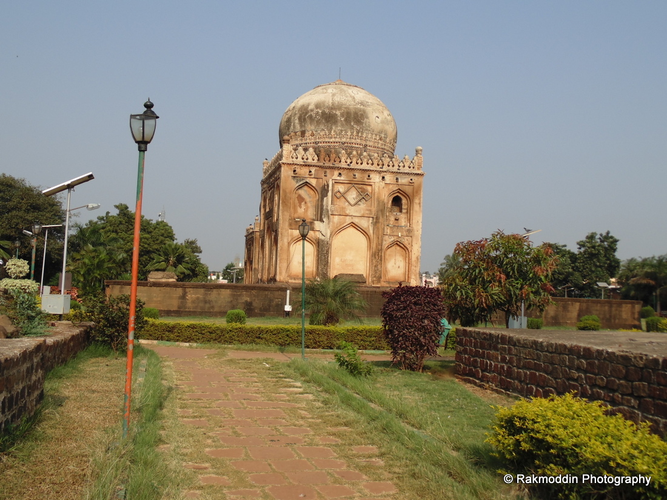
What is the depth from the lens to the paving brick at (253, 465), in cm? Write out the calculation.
Edge pixels: (232, 465), (269, 466)
Physical size parallel to the image plane ≈ 29.2 cm
Size in pixels = sqrt((269 - 232)^2 + (466 - 465)^2) = 37 px
Focal length ≈ 650 px
Distance = focal length * physical size / size in pixels = 650 * 29.2 / 37 = 513.0 cm
